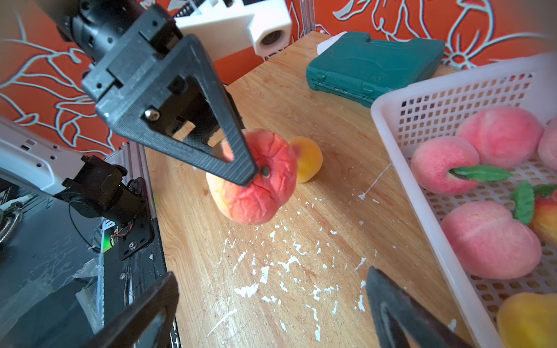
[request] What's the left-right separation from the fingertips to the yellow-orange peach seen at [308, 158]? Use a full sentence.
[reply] Taken left-right from the claw, the yellow-orange peach seen at [308, 158] is located 5.6 cm to the right.
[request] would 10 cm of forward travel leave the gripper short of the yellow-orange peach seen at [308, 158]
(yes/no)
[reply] Yes.
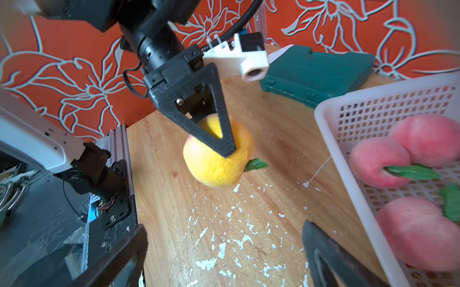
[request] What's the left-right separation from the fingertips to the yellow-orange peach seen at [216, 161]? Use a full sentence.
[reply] Taken left-right from the claw, the yellow-orange peach seen at [216, 161] is located 0.9 cm to the left.
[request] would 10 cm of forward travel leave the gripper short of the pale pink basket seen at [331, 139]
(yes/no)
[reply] Yes.
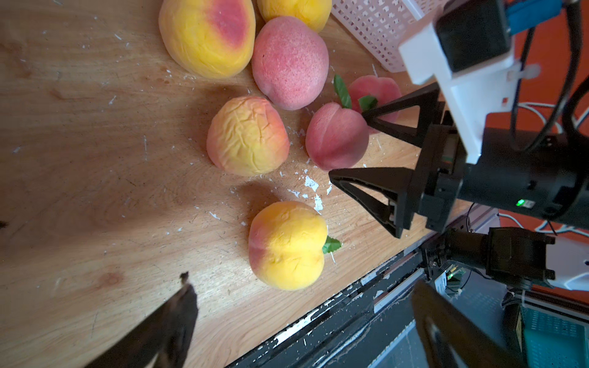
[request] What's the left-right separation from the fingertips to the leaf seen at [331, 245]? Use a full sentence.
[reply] Taken left-right from the claw, the leaf seen at [331, 245] is located 3.5 cm to the right.
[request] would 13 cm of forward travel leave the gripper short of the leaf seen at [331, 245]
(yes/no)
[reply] No.
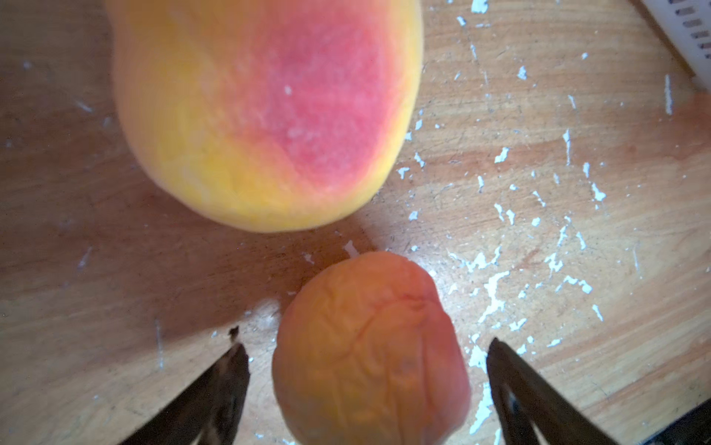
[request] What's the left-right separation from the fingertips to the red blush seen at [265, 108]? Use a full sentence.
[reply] Taken left-right from the claw, the red blush seen at [265, 108] is located 1.6 cm to the left.
